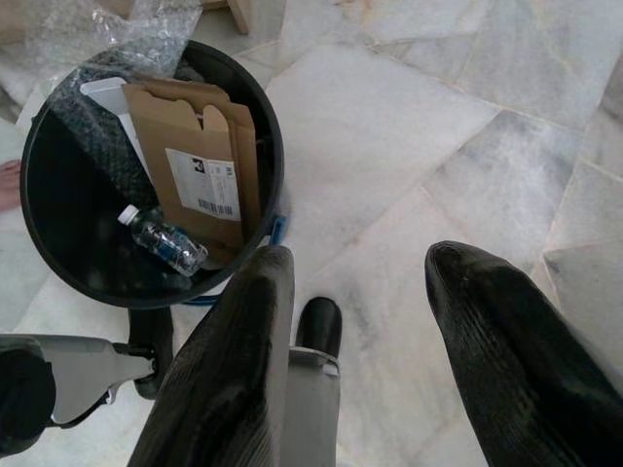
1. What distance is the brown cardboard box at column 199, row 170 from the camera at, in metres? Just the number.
0.488
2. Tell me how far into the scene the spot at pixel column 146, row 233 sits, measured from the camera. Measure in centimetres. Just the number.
53.9
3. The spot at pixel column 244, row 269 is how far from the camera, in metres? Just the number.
0.077
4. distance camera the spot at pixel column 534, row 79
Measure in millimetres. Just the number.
668
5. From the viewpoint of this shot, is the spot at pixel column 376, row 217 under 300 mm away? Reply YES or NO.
NO.
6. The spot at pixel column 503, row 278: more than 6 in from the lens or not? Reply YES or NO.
NO.
